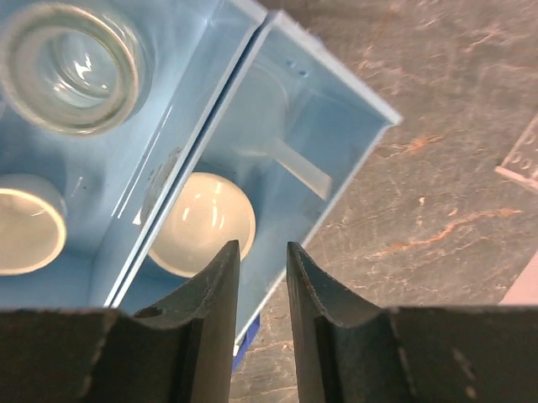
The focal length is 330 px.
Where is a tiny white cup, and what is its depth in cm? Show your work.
Location: (19, 251)
Endpoints: (33, 175), (33, 270)
Size in the image = 270 - 175 = 95 px
Real size ≈ 4.7 cm
Depth = focal length × real size / size in the image = 330 × 4.7 / 95 = 16.3 cm
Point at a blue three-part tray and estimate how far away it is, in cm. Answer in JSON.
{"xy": [230, 50], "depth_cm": 11.9}
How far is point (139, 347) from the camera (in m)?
0.04
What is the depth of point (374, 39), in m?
0.20
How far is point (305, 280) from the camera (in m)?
0.10
